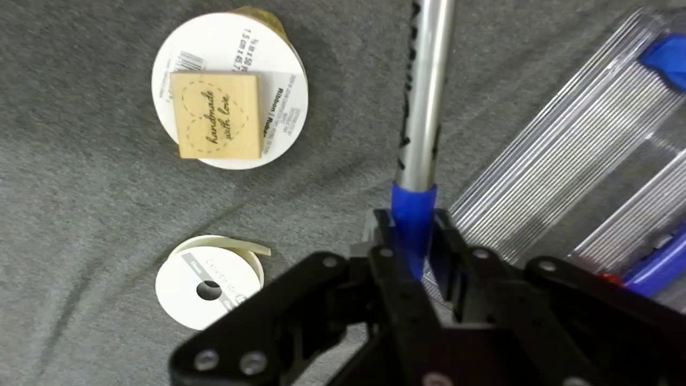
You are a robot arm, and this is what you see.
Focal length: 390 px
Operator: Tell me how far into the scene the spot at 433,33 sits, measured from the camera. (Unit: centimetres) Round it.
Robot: Approximately 13 centimetres.
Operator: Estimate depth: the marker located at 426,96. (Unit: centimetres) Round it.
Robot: 14 centimetres, roughly.
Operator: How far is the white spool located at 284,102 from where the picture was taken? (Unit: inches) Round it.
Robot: 10 inches.
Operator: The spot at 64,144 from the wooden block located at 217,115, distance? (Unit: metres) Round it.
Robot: Straight line: 0.13 metres.
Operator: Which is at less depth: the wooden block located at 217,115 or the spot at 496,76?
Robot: The wooden block located at 217,115 is closest.
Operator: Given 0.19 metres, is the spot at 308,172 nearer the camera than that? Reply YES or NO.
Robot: NO
